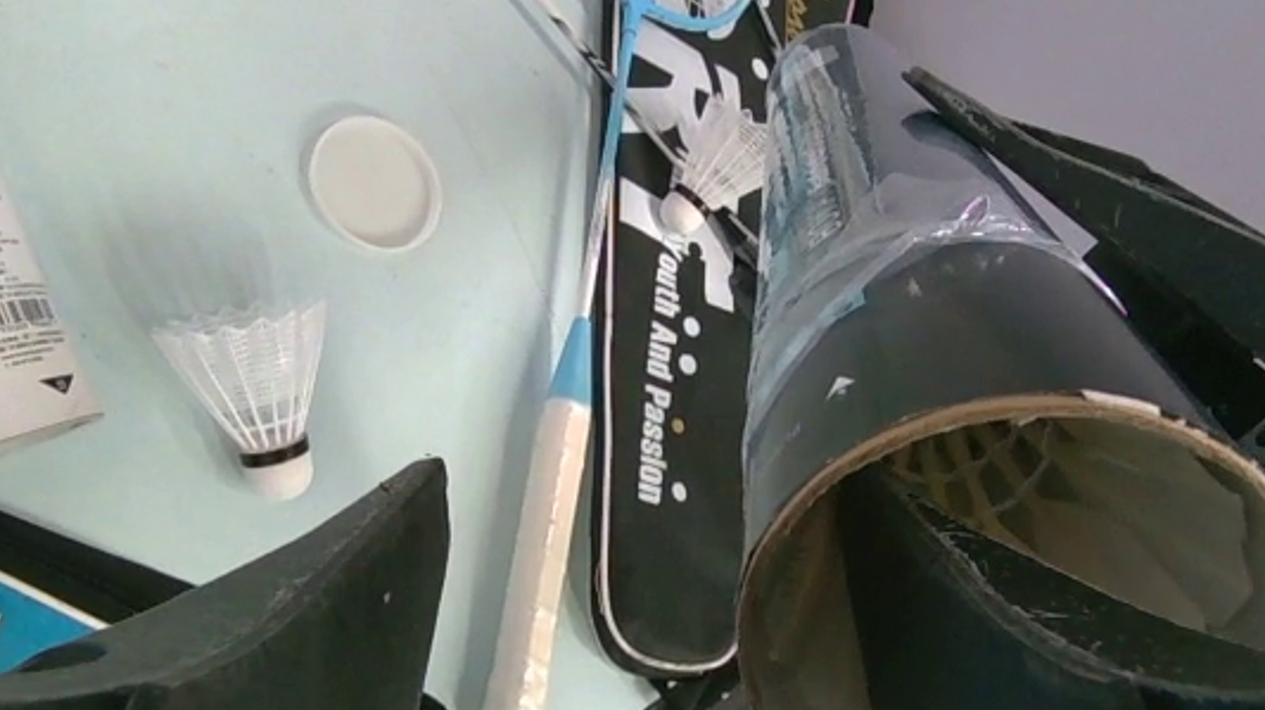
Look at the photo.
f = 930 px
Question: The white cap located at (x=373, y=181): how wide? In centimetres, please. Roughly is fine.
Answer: Best guess: 7 centimetres.

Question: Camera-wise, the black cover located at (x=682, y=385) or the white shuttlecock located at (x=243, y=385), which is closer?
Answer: The white shuttlecock, it seems.

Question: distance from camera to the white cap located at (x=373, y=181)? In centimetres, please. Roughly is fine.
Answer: Its depth is about 44 centimetres.

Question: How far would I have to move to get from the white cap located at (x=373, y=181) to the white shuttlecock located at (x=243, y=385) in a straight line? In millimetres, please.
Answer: I get 138 millimetres.

